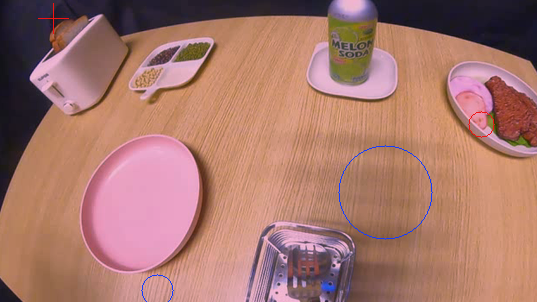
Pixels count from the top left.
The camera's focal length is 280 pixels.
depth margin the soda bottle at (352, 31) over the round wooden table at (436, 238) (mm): 42
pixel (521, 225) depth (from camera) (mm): 236
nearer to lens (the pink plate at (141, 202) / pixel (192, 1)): pink plate at (141, 202)
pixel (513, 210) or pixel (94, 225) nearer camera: pixel (513, 210)
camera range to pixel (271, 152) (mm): 358
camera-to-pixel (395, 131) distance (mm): 346
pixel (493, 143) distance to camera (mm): 287
